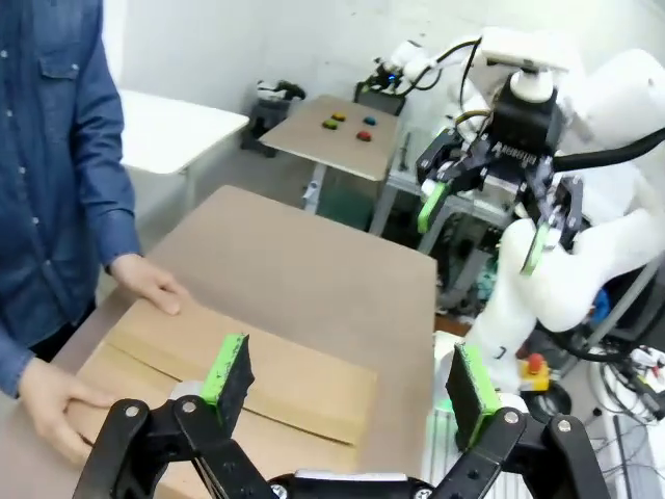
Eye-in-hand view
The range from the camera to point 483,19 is 2441 mm.
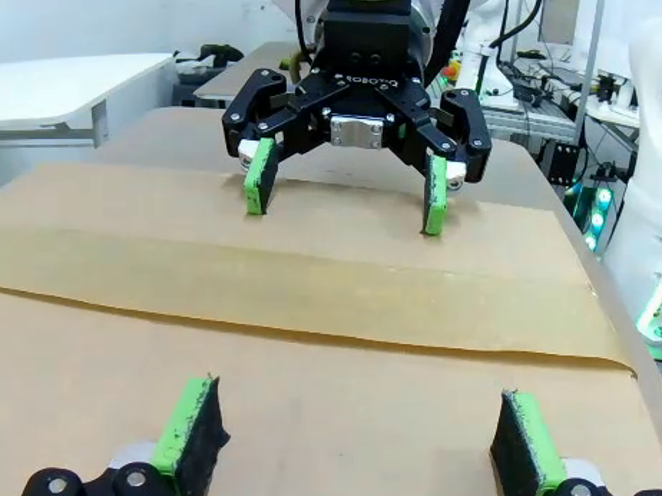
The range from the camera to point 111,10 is 2145 mm.
